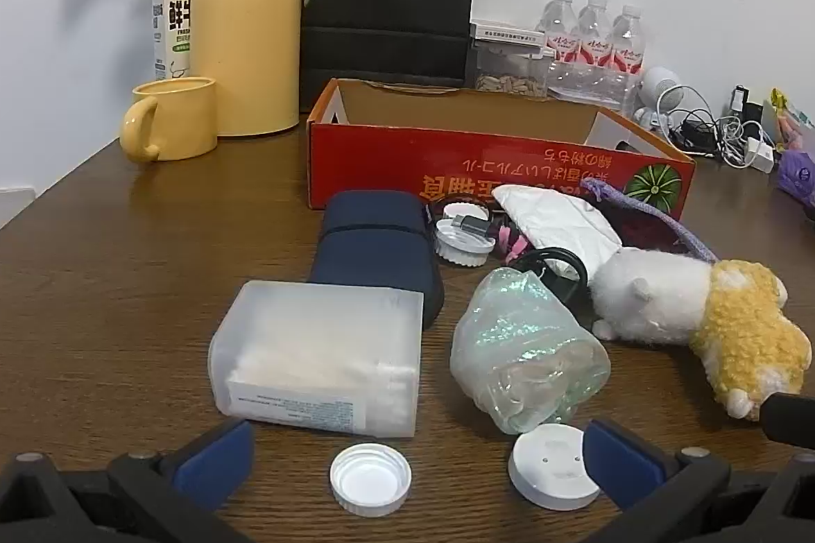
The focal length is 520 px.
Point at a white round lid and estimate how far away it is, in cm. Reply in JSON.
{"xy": [553, 468], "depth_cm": 19.3}
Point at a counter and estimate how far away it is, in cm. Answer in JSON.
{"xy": [76, 262], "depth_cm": 30.8}
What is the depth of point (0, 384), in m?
0.201
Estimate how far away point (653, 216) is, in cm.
36.1
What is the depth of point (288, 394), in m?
0.190
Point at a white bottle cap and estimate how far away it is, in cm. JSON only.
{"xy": [371, 477], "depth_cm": 18.2}
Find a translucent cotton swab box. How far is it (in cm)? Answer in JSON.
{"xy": [322, 359], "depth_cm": 19.4}
